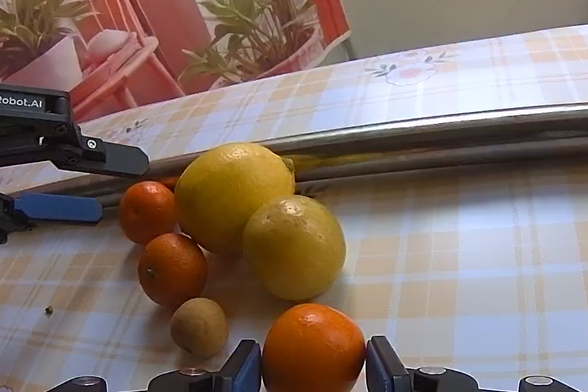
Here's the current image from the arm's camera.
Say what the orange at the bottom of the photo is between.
two gripper fingers

Tell me how wide the little brown round fruit at x=199, y=326 is.
About 2.8 centimetres, judging by the image.

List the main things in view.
citrus fruits, small brown fruit, metal bar, checked tablecloth, robot grippers, potted plants

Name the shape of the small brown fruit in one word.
round

